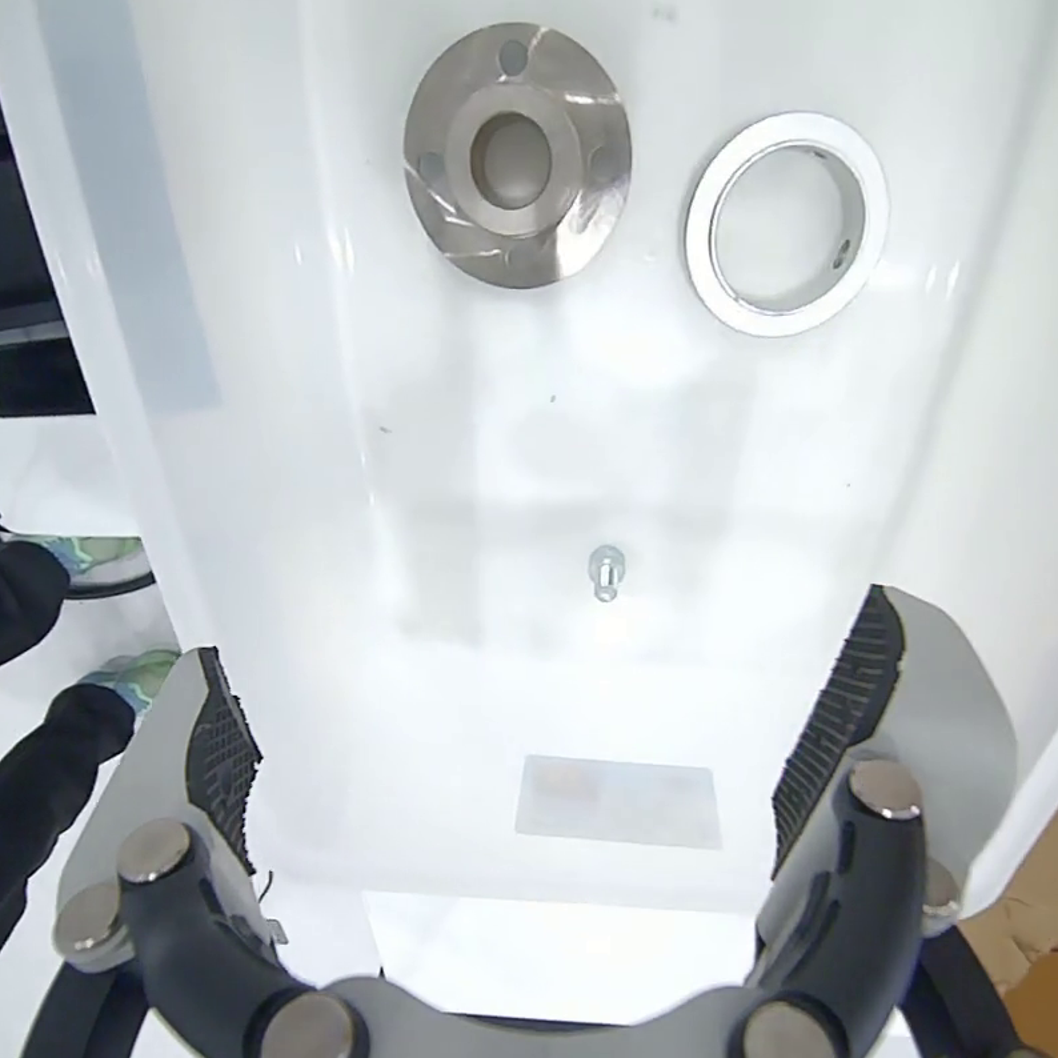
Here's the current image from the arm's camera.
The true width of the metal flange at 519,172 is 5.4 centimeters.
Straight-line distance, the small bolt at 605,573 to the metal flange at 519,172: 11.5 centimeters.
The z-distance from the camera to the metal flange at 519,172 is 14.4 centimeters.
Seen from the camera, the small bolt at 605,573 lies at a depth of 21.4 centimeters.
